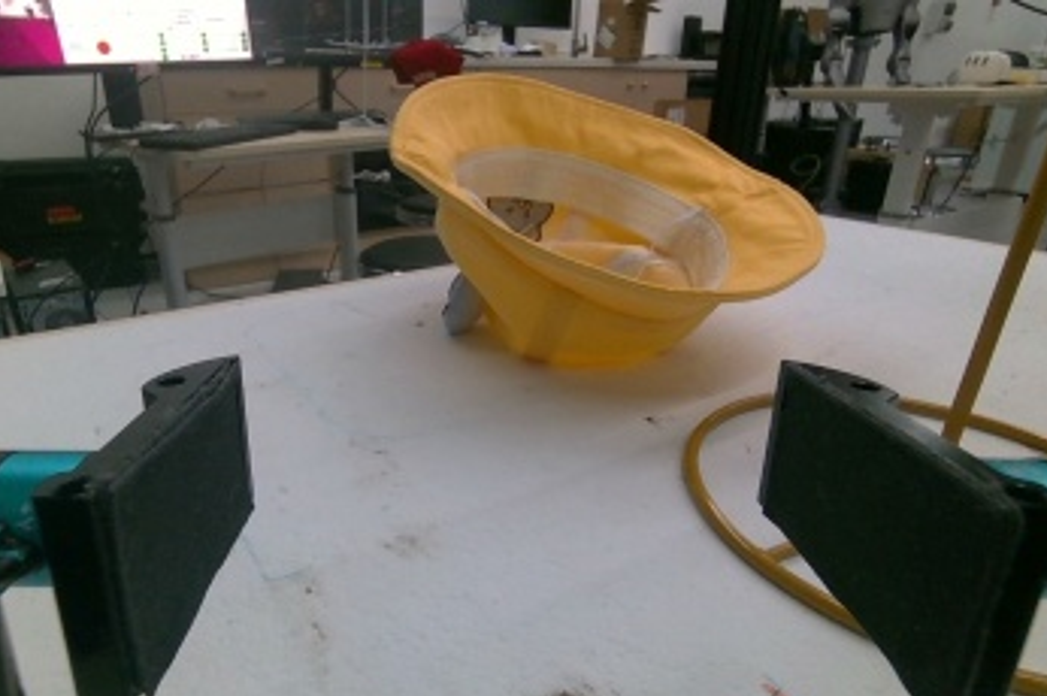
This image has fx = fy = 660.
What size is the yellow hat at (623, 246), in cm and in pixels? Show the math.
True size ≈ 15.4 cm
Opposite edges: (423, 183), (769, 293)
Size in the image = √((769 - 423)² + (293 - 183)²) = 363 px
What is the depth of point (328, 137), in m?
1.555
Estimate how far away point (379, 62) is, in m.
1.942
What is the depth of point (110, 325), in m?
0.388
